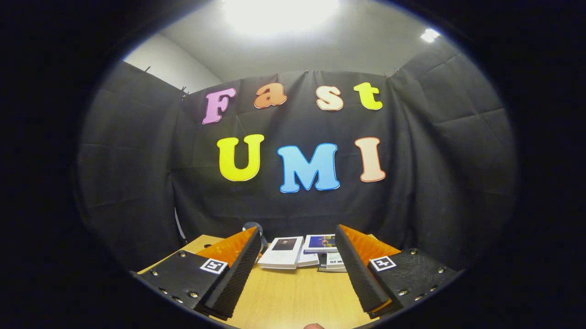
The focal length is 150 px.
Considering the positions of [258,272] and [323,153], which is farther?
[323,153]

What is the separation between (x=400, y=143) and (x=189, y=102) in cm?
172.9

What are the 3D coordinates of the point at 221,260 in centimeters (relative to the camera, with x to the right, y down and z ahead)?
(-5.2, 7.1, 7.5)

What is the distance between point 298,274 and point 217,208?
70.1 cm

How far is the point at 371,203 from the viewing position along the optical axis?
32.96 inches

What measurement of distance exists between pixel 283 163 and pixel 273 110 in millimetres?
408

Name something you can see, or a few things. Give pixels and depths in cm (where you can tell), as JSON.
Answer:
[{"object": "wooden counter", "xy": [293, 297]}, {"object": "bright lamp", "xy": [279, 13]}, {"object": "bluish cover", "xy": [320, 242], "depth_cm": 62.6}]

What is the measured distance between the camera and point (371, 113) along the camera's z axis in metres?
0.86

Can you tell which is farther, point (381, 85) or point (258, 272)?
point (381, 85)

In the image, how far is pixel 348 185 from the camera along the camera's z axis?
2.806ft

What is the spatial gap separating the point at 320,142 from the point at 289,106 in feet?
1.15

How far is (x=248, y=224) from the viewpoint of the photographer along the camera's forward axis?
67.2 centimetres

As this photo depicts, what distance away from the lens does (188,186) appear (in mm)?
895

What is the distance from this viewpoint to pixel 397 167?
2.679ft

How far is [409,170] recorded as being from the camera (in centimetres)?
76.0

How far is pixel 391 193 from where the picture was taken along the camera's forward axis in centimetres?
82.1

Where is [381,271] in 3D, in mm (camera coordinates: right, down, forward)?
(48, 67, 56)
